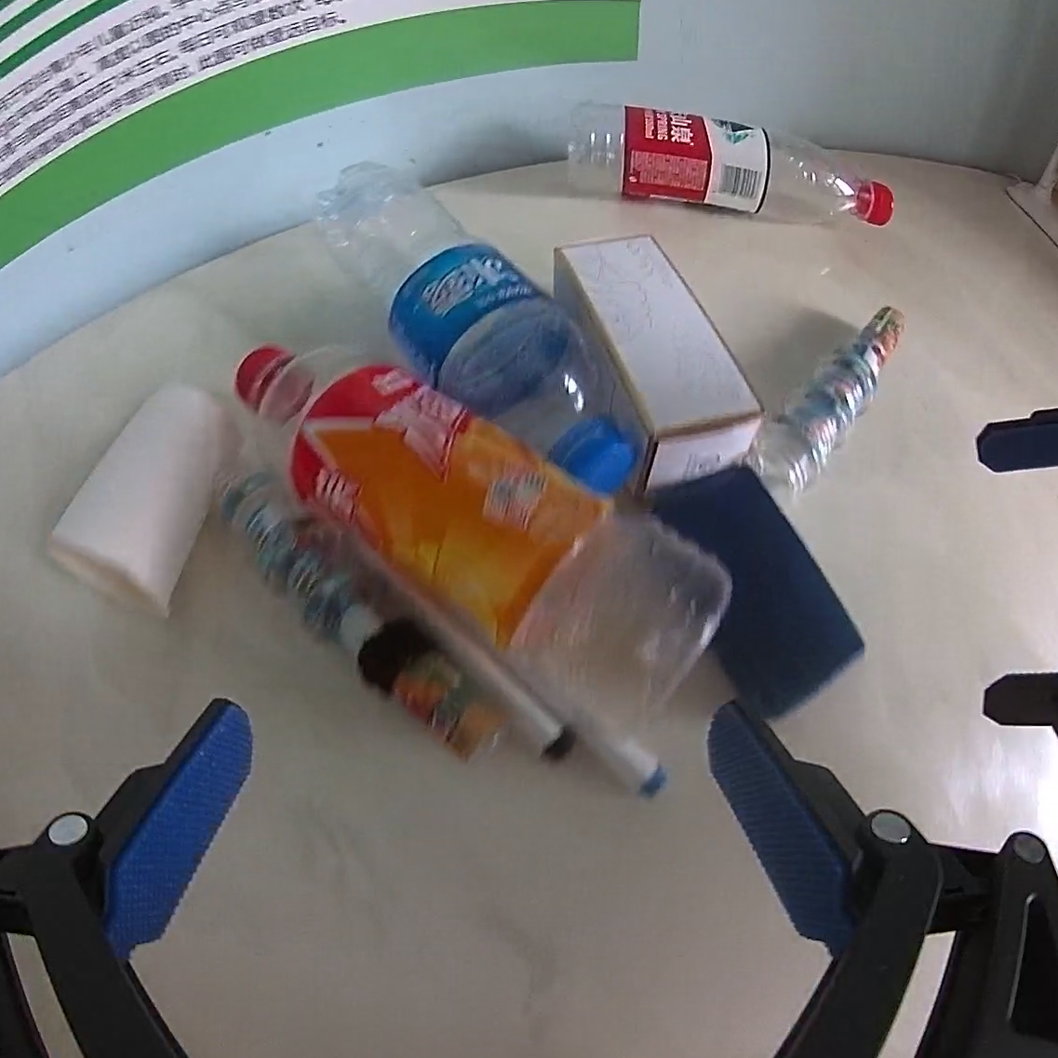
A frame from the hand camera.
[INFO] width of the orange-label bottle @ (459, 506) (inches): 2.1
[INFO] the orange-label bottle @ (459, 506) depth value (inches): 6.5
